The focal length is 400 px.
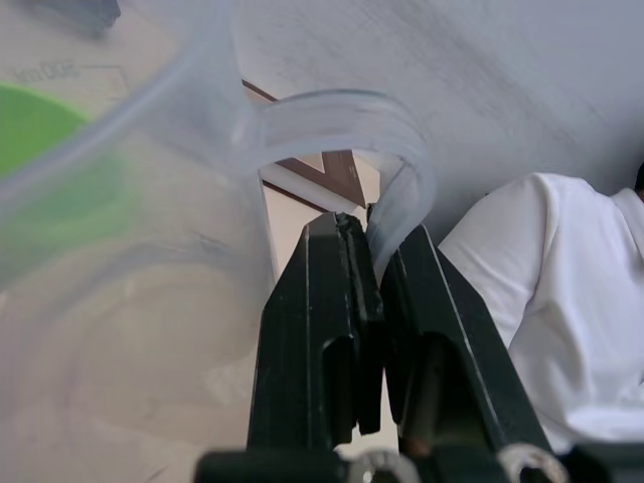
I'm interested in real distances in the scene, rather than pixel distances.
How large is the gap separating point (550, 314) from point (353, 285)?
594mm

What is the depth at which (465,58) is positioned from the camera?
0.595 m

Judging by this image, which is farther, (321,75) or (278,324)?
(321,75)

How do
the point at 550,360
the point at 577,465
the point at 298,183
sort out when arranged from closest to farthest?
1. the point at 577,465
2. the point at 298,183
3. the point at 550,360

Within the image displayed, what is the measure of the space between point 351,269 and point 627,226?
27.17 inches

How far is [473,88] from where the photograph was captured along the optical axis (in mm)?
637

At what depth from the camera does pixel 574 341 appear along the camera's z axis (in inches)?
21.22

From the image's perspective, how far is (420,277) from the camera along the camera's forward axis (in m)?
0.065

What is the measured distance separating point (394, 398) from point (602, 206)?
679mm

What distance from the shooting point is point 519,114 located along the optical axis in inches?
27.18

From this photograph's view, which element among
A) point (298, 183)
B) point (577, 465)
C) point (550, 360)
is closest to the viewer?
point (577, 465)

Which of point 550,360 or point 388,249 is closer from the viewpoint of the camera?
point 388,249

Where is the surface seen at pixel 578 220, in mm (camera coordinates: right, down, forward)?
(376, -25, 575)

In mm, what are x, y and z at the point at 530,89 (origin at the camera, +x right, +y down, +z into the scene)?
(355, -254, 666)

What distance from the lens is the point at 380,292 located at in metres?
0.070

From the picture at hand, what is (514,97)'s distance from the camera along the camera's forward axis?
2.196 ft

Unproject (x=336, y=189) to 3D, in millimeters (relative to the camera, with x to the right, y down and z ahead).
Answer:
(15, -54, 440)

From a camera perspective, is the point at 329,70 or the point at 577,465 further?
the point at 329,70

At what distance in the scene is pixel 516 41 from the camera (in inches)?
23.28

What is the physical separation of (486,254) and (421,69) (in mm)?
295

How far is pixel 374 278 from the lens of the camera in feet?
0.221

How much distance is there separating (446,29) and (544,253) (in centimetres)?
34.9

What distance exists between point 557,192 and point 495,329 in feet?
1.993
